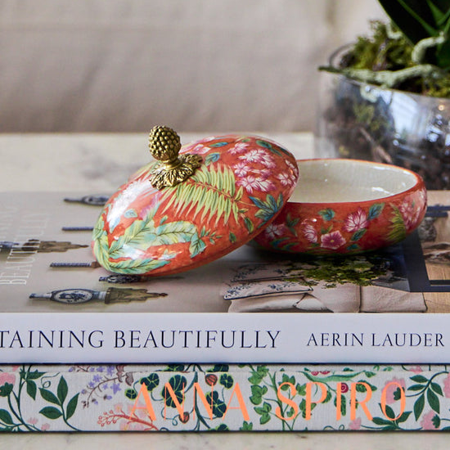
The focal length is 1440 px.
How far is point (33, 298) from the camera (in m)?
0.712
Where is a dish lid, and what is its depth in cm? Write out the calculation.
Pixel: (193, 203)
Endpoints: (94, 249), (291, 156)
Apparent span = sqrt((291 - 94)**2 + (249 - 156)**2) = 218 px
Real span ~ 11.2 cm
Distance from the camera = focal length * real span / apparent span = 1440 * 11.2 / 218 = 74.0 cm
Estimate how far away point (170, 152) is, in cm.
74.0
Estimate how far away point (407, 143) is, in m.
0.911
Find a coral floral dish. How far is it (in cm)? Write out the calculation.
Pixel: (347, 208)
Endpoints: (256, 236), (425, 191)
Apparent span = sqrt((425 - 256)**2 + (236 - 191)**2) = 175 px
Real span ~ 9.4 cm
Distance from the camera = focal length * real span / apparent span = 1440 * 9.4 / 175 = 77.3 cm
